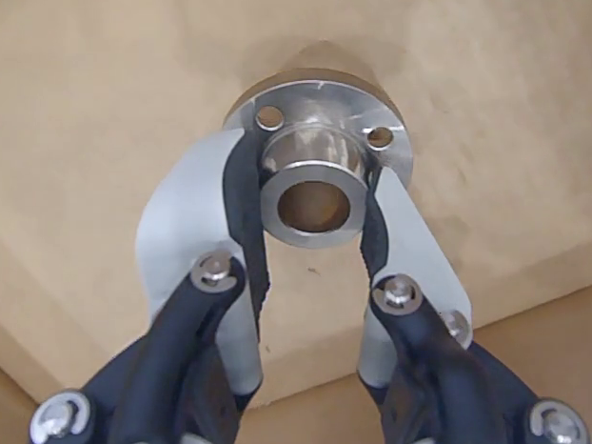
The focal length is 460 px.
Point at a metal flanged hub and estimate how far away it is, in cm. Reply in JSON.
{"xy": [327, 128], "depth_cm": 12.1}
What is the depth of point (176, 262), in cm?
9.2
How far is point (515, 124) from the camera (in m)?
0.134
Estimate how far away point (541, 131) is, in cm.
13.4
